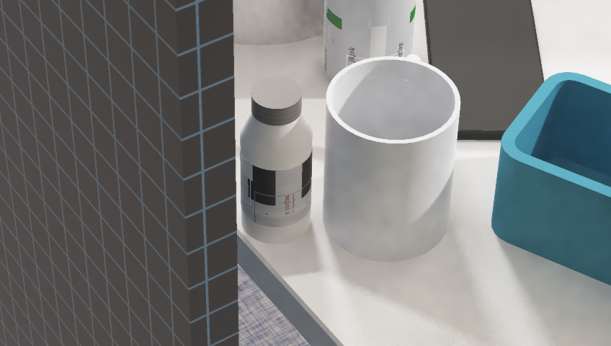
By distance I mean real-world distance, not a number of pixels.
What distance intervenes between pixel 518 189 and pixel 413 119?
8.3cm

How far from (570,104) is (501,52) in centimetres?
11.5

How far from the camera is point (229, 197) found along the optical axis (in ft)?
1.88

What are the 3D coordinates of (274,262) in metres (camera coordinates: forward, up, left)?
(1.043, -0.054, 0.019)

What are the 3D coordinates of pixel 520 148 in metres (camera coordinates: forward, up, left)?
(1.044, 0.015, -0.132)

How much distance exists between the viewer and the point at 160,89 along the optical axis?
540 mm

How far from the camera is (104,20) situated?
1.831ft

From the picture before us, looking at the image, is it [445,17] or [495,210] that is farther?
[445,17]

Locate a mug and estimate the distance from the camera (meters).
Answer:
(385, 176), 0.996 meters

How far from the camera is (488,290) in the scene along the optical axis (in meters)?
1.03

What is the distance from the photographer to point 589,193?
1.00 meters

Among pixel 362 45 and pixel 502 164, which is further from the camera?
pixel 362 45

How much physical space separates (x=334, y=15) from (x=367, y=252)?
17.4cm

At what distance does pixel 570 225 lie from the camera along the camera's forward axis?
102.0cm

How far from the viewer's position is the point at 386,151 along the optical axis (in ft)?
3.22

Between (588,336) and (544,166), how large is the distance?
104mm

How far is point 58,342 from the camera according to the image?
75.7 cm

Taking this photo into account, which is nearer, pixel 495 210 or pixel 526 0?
pixel 495 210
